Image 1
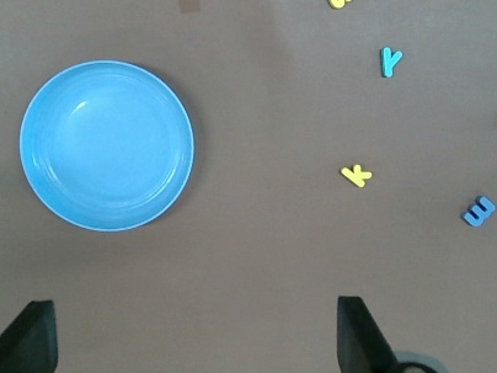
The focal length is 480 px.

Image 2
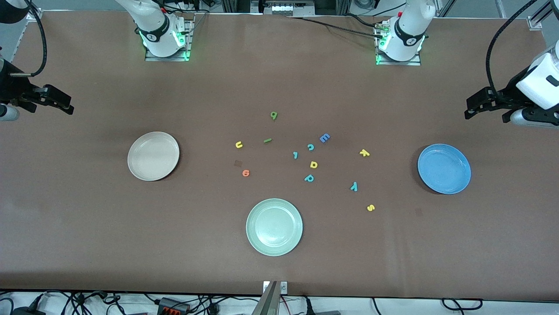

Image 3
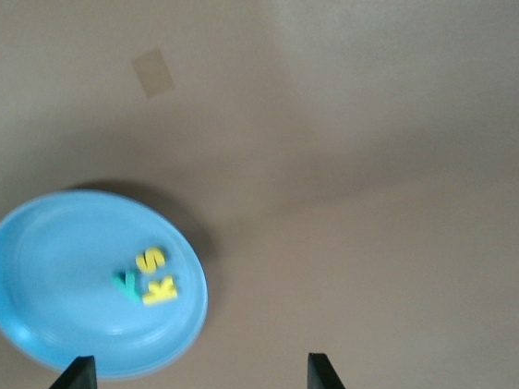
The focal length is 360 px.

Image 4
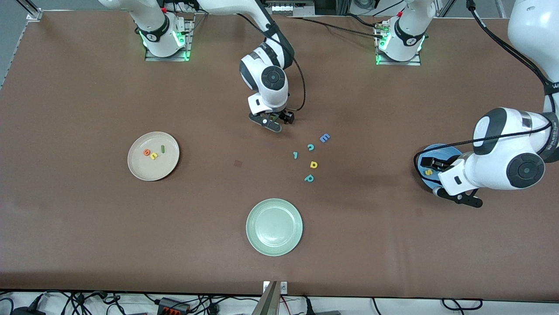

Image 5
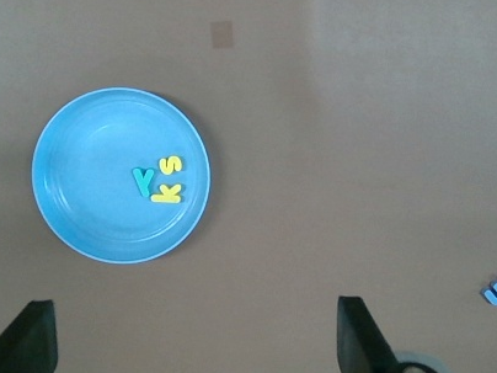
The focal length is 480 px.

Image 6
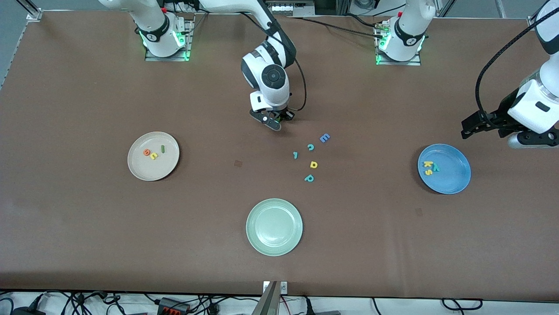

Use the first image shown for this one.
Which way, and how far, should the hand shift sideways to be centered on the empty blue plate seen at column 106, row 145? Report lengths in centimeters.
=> 13.6 cm to the left.
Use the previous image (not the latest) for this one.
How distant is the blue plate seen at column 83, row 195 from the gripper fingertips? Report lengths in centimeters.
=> ~41.8 cm.
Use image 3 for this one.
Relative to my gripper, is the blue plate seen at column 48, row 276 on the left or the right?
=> Left.
